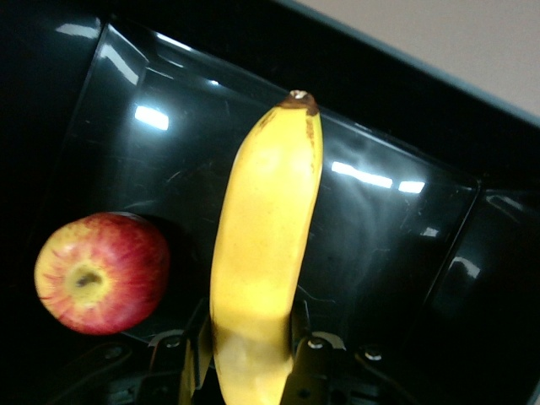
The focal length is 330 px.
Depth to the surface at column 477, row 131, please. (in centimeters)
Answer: 17.5 cm
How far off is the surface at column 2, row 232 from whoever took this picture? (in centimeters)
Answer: 21.4 cm
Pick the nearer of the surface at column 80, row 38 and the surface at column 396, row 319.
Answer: the surface at column 80, row 38
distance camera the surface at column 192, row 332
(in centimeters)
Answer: 12.8 cm
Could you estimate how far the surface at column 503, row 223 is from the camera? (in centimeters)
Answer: 22.1 cm
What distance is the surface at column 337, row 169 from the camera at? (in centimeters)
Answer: 24.3 cm
